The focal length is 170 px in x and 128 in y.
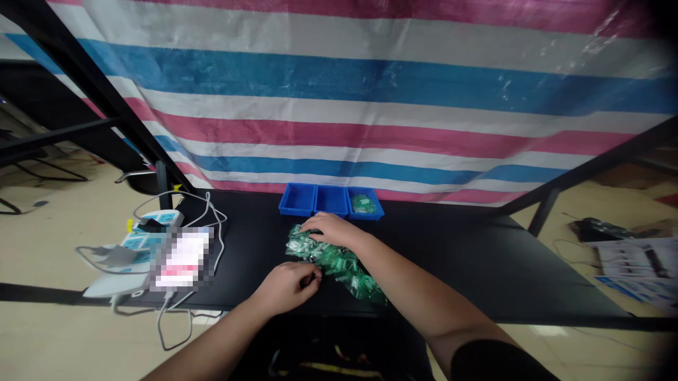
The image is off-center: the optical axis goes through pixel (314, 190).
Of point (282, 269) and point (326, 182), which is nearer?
point (282, 269)

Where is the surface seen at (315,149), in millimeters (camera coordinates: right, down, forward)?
(3, -139, 427)

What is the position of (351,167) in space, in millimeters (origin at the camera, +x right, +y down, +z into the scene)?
(112, -86, 490)

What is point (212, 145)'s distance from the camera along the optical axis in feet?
1.368

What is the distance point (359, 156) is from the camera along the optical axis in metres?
0.452

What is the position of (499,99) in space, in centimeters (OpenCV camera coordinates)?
(35.7, -23.2, 32.0)

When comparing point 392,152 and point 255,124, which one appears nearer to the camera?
point 255,124

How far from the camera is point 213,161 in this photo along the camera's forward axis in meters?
0.465

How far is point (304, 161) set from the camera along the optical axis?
478 millimetres

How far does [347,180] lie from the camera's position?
0.538 m

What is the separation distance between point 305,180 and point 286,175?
0.063m

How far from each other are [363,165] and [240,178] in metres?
0.389

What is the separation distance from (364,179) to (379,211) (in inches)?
5.53

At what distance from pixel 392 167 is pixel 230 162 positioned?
46.6 cm

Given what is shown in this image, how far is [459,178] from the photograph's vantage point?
512 millimetres

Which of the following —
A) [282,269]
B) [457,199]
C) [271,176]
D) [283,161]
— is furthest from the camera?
[457,199]

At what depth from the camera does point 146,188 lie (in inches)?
29.01

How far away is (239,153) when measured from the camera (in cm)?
43.8

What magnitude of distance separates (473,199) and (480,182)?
0.434 ft

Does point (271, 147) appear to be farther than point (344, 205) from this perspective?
No

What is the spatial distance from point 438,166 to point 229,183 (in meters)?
0.653

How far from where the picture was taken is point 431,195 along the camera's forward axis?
59.5 cm

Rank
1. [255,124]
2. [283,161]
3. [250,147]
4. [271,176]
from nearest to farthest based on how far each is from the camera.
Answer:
[255,124] < [250,147] < [283,161] < [271,176]
